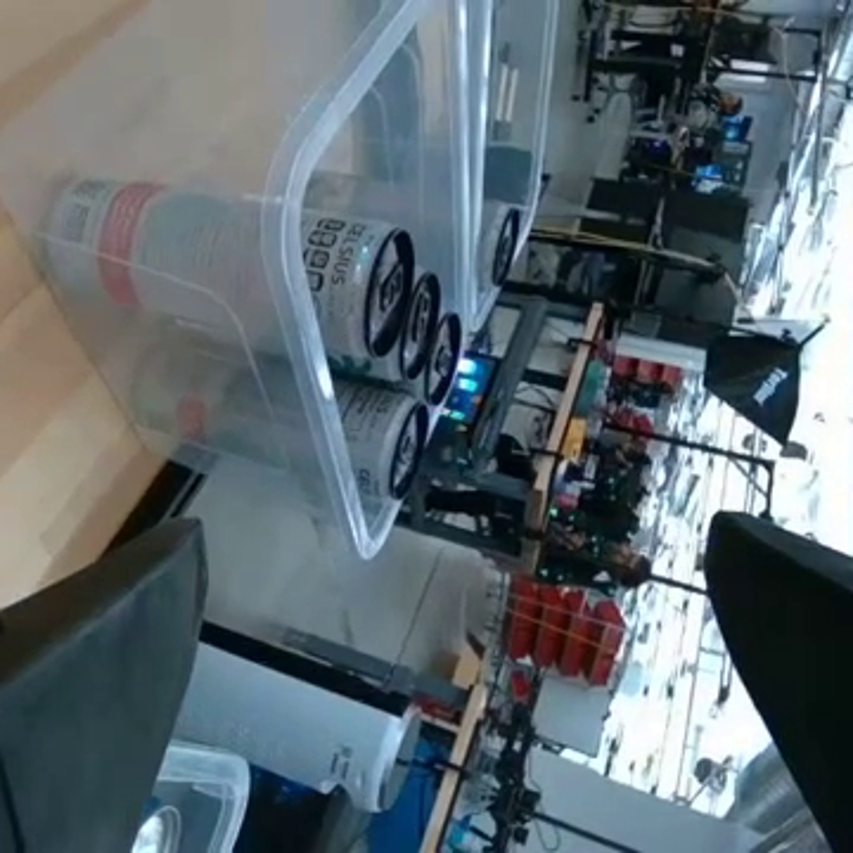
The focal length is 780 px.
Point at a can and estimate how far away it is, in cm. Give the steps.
Position in the image: (356, 249)
Edges: (357, 219), (357, 361)
Size in pixels = 361 - 219 = 142 px
Physical size: about 5.5 cm
Distance from the camera = focal length * physical size / size in pixels = 780 * 5.5 / 142 = 30.2 cm
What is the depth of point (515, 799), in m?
3.044
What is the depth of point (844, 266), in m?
4.722
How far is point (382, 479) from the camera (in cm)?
38.4
